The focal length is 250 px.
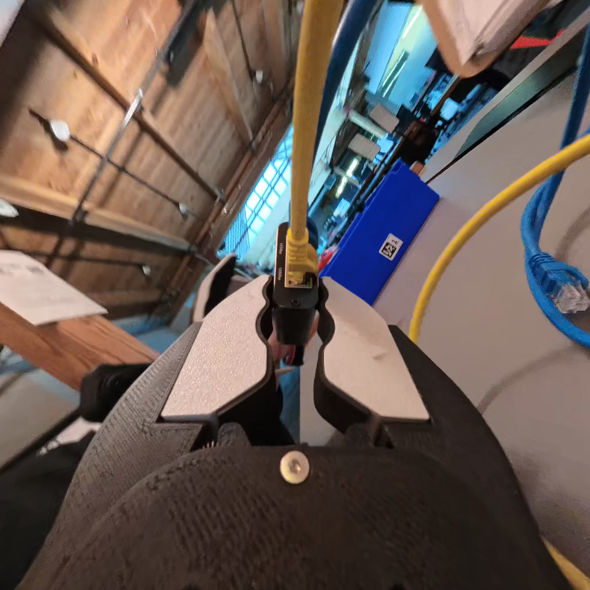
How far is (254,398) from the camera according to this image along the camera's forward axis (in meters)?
0.069

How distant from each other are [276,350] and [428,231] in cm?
33.3

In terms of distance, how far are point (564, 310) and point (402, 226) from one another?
351mm

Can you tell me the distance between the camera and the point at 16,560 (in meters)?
0.231

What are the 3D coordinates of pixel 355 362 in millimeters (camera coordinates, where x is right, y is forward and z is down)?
(19, 78, 21)

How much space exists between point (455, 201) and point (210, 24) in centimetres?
385.7

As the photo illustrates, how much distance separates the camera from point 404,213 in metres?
0.452

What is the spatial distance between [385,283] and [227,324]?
0.415m

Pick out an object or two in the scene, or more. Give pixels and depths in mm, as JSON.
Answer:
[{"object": "desk", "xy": [478, 319], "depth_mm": 193}]

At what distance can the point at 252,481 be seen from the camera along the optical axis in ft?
0.157

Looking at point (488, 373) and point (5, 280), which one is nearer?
point (488, 373)

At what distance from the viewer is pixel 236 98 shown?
377.1 centimetres

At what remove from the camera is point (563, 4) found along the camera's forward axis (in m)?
2.366

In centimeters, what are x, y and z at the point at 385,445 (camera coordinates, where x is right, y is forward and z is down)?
(2.3, 6.3, 3.8)

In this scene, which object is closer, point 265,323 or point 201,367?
point 201,367

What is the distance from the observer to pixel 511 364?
0.487ft

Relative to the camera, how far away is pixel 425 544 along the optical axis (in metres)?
0.041

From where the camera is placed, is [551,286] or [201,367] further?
[551,286]
